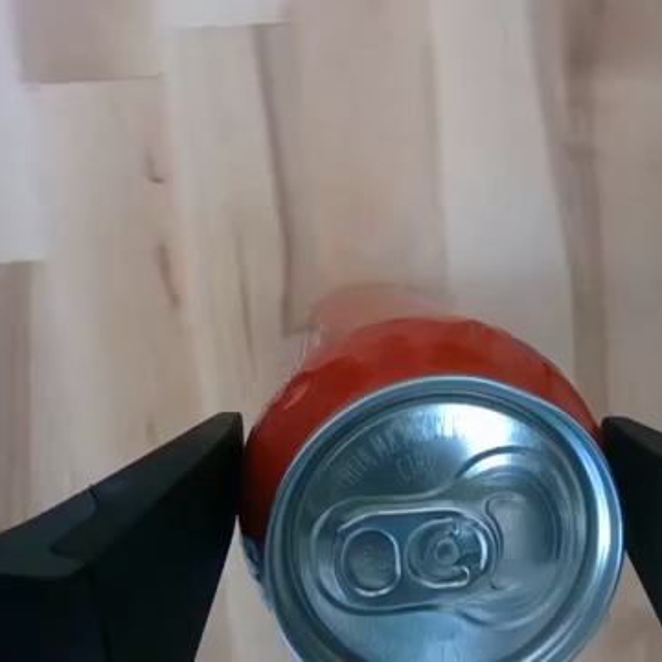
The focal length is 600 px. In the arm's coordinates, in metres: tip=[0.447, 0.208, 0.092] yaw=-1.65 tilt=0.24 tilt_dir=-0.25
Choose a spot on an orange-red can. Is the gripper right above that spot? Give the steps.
Orange-red can: pixel (423, 495)
Going straight down, the gripper lands at: (424, 440)
Offset right in the image ≈ -0.003 m
Offset up in the image ≈ -0.002 m
Image right, in the arm's axes = (cos(yaw), sin(yaw)) = (cos(-1.65), sin(-1.65)) = (-0.079, -0.997)
Image up, in the arm's axes = (-sin(yaw), cos(yaw)) = (0.997, -0.079)
Move = offset right × image right + offset up × image up = -0.003 × (-0.079, -0.997) + (-0.002) × (0.997, -0.079) = (-0.002, 0.003) m
Goal = tip + move = (0.447, 0.208) + (-0.002, 0.003) = (0.445, 0.211) m
Distance to move = √((-0.002)² + 0.003²) = 0.004 m
Lined up (within 0.02 m)? 0.004 < 0.02, so yes
